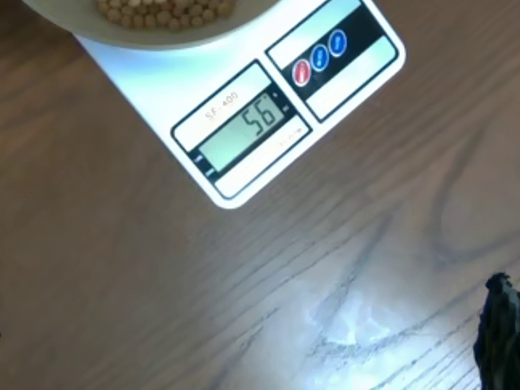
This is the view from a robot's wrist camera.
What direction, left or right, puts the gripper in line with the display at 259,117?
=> Right
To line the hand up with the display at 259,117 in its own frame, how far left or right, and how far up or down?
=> Right 1.2 cm; down 5.6 cm
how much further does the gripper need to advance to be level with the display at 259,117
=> Roughly 21.2 cm
